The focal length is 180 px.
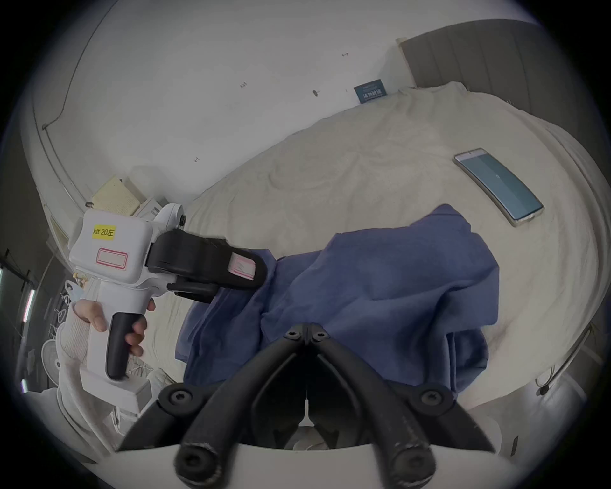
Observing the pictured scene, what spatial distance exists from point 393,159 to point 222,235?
17.11 inches

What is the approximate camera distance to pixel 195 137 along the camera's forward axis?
1.01 metres

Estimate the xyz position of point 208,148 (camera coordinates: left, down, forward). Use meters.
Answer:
(0.705, -0.703, 1.081)

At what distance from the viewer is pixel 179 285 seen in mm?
147

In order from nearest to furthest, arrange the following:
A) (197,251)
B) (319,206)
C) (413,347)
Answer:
(413,347) < (197,251) < (319,206)

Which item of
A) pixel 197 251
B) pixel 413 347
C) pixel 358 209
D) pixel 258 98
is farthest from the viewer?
pixel 258 98

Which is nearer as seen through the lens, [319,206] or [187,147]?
[319,206]

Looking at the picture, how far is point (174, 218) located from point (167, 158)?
153.8 centimetres

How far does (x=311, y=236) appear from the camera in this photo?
0.900 feet

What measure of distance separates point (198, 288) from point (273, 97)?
1156mm

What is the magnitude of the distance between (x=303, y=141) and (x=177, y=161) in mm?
1171

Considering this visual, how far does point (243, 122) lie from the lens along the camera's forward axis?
0.95m

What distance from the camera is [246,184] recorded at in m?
0.65

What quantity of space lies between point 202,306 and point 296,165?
1.450ft

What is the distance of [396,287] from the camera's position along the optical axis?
13.5 centimetres

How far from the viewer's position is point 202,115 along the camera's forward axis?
0.89 meters

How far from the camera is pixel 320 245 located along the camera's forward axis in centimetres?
25.4

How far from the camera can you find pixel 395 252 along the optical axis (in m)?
0.15

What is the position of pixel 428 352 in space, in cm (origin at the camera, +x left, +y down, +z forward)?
(-9.8, 8.6, 10.6)

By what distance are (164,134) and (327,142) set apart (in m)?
1.37

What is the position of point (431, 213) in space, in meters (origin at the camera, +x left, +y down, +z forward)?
(-0.150, -0.037, 0.179)

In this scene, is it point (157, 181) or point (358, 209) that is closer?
point (358, 209)

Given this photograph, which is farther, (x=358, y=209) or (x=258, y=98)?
(x=258, y=98)
